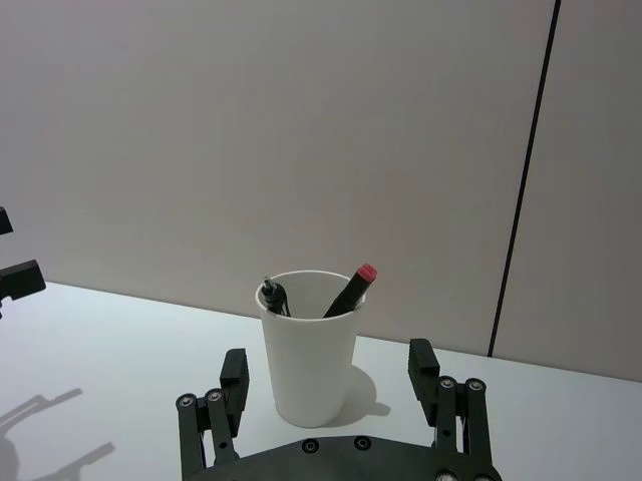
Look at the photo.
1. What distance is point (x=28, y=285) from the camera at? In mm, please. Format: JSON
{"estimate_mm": 311}
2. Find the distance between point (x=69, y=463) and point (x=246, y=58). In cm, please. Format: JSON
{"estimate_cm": 37}
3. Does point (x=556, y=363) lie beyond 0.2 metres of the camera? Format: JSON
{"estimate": true}
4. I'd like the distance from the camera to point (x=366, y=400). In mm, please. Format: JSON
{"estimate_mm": 352}
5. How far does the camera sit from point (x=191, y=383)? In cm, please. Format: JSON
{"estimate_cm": 37}
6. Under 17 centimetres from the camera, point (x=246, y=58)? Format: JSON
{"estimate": false}
